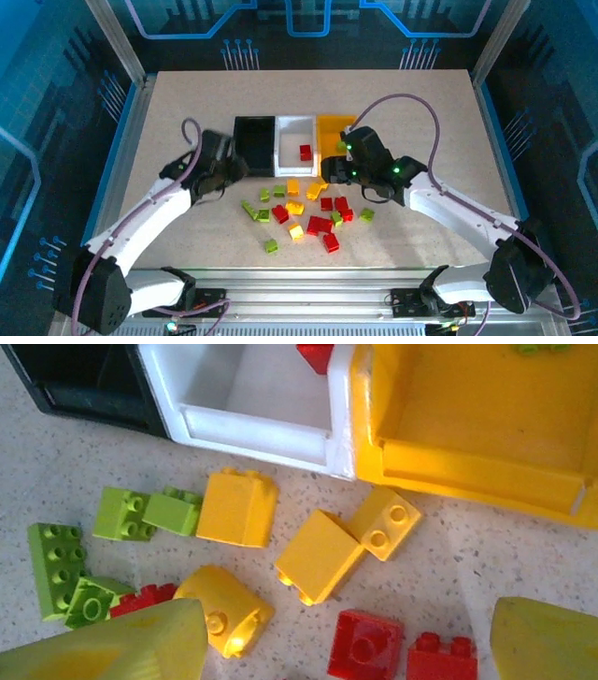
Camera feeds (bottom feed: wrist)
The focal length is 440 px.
The remaining forward travel before the fingers are even with the yellow bin at (486, 464) is 4.4 inches.
From the hand's current position, the white bin at (255, 436) is to the left.
For alignment with the yellow bin at (486, 464), the direction of travel is right.
Along the tool axis, the white bin at (255, 436) sits beyond the tool tip by 6.2 inches.
